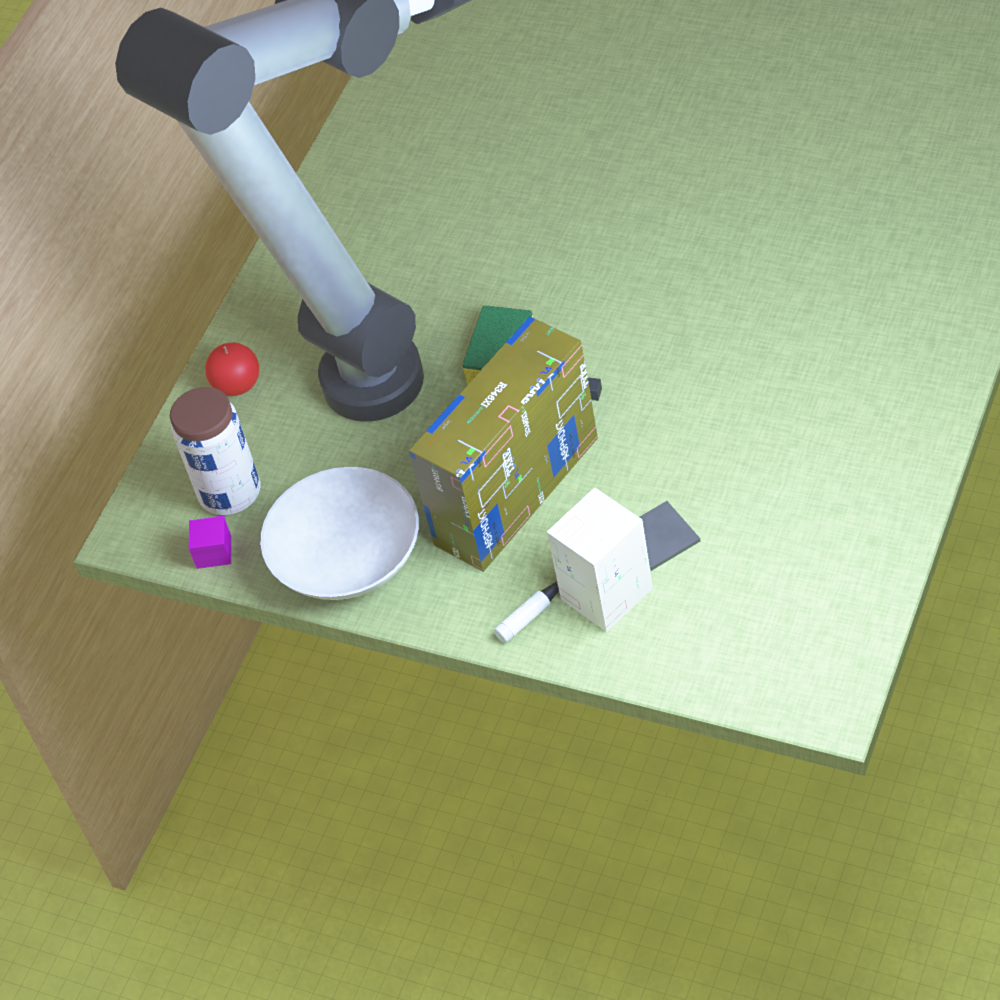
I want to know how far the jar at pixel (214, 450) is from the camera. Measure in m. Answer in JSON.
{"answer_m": 2.69}
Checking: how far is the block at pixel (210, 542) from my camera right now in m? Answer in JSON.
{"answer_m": 2.71}
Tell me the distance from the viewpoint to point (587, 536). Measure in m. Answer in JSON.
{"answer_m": 2.54}
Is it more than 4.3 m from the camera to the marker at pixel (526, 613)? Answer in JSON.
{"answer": false}
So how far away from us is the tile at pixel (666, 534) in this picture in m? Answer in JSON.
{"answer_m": 2.68}
